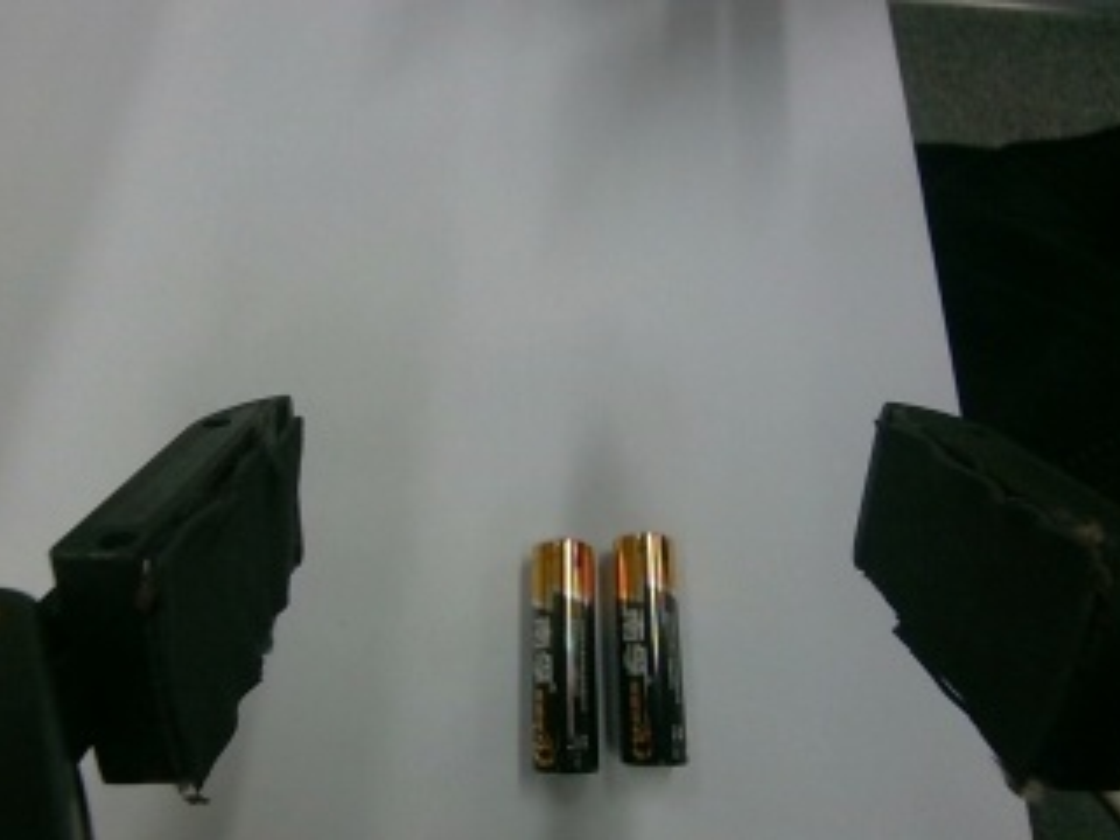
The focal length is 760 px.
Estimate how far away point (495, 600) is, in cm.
18.1
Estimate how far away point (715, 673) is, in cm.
17.4
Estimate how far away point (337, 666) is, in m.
0.176
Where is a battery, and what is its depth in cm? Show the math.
Position in the image: (565, 565)
Edges: (565, 540), (565, 771)
Size in pixels = 771 − 540 = 231 px
True size ≈ 4.9 cm
Distance = focal length × true size ÷ size in pixels = 760 × 4.9 ÷ 231 = 16.1 cm
